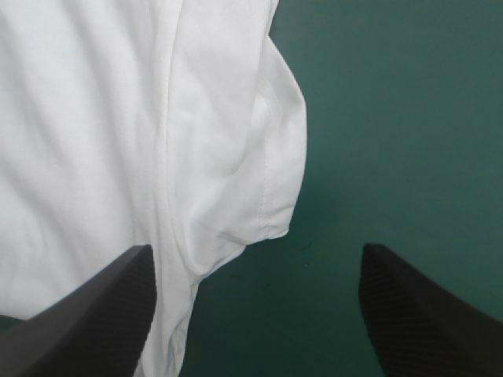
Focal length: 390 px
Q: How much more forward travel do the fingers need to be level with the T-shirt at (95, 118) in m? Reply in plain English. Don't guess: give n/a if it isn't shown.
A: The T-shirt at (95, 118) is 0.110 metres ahead.
